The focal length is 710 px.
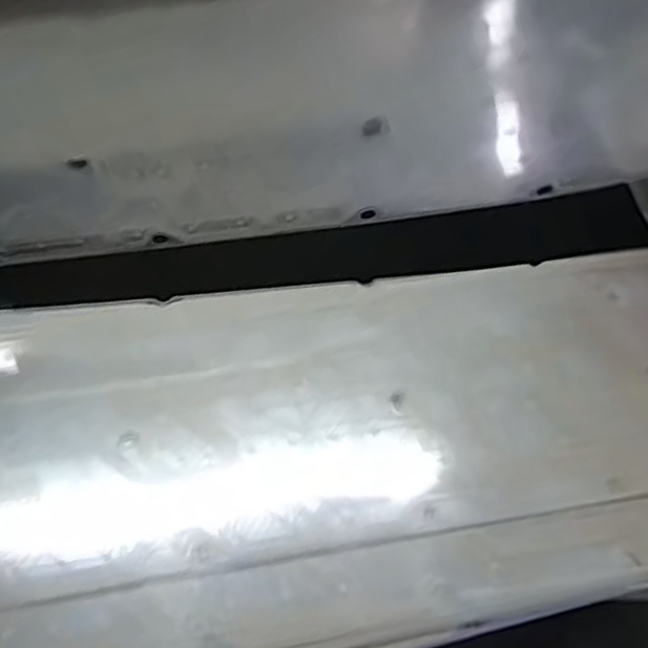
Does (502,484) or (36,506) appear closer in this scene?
(36,506)

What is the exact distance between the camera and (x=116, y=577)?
28.3 centimetres

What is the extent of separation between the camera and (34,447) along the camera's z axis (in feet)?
0.993

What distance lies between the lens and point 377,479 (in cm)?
31.3

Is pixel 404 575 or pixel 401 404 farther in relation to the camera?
pixel 401 404

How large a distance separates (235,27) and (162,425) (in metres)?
0.271

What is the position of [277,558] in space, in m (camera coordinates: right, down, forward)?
(-0.020, 0.101, 0.296)

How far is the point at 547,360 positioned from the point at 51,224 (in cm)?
24.6

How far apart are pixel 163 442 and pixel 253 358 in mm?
59

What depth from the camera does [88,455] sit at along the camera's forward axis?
1.000 feet

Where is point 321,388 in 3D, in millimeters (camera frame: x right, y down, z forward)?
(-2, 31, 333)

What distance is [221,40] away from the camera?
444 millimetres

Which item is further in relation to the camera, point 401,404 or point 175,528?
point 401,404

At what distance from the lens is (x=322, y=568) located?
0.975ft

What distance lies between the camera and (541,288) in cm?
37.1

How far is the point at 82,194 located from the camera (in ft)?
1.041

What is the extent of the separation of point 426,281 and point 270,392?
3.97 inches

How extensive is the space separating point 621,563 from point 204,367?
20.4 cm

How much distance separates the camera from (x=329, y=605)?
0.293m

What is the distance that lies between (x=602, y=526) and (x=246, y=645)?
6.46 inches

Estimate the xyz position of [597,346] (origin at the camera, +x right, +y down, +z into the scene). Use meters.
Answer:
(0.131, 0.012, 0.361)
